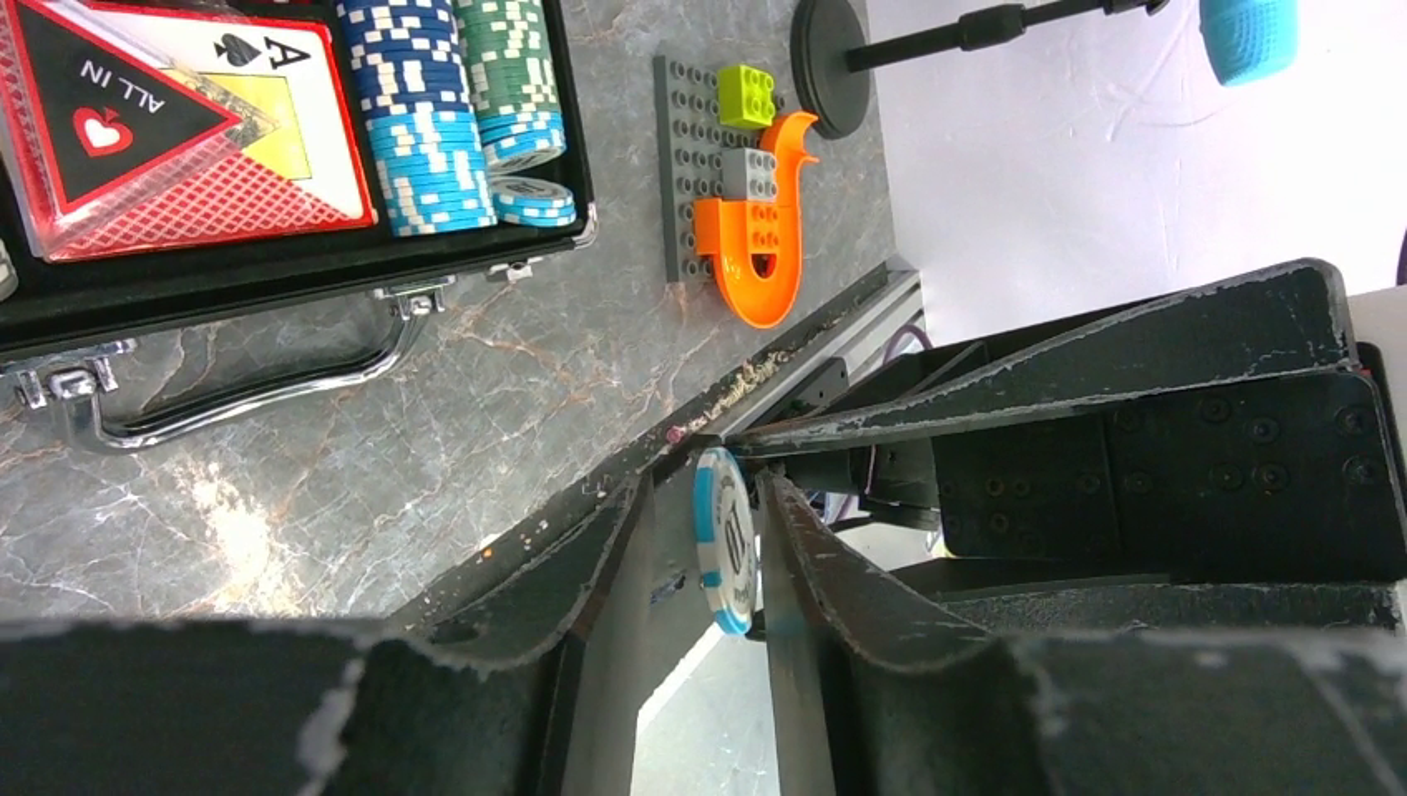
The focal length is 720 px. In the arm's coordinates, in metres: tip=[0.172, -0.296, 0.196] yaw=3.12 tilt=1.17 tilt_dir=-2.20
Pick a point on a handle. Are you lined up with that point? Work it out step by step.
Handle: pixel (105, 435)
Where the gripper would land, going straight down: (705, 489)
Gap right in the picture ≈ -0.056 m
Gap up in the picture ≈ 0.008 m
Picture right, in the arm's axes = (cos(yaw), sin(yaw)) = (cos(3.12), sin(3.12)) = (-1.000, 0.022)
Picture up, in the arm's axes = (-sin(yaw), cos(yaw)) = (-0.022, -1.000)
Move = gap right × picture right + gap up × picture up = -0.056 × (-1.000, 0.022) + 0.008 × (-0.022, -1.000) = (0.056, -0.009) m
New position = tip + move = (0.172, -0.296) + (0.056, -0.009) = (0.228, -0.305) m
Length of the move = √(0.056² + (-0.009)²) = 0.057 m
Lined up (within 0.02 m)? 0.057 ≥ 0.02, so no
